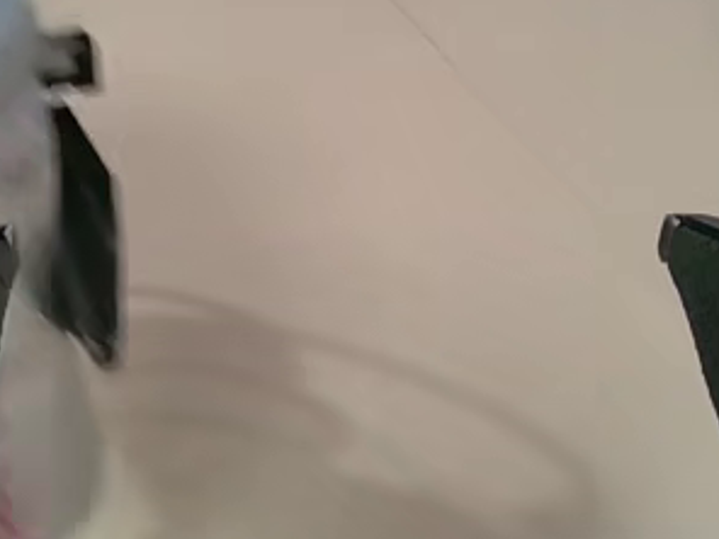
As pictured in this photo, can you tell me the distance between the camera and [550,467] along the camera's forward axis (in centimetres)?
31.8

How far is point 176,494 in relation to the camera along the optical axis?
30.7 cm

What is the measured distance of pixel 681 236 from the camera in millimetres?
104

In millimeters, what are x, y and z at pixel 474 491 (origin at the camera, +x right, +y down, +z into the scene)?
(35, 69, 311)

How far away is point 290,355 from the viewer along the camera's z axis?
0.352m

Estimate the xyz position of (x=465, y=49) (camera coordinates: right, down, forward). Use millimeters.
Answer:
(60, -127, 550)

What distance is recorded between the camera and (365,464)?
31.7 cm

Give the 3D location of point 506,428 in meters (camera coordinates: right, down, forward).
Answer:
(0.048, 0.052, 0.330)

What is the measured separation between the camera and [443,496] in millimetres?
309

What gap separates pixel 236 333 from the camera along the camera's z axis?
36.0 cm

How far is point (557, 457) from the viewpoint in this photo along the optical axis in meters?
0.321

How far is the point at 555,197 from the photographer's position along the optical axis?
0.436m
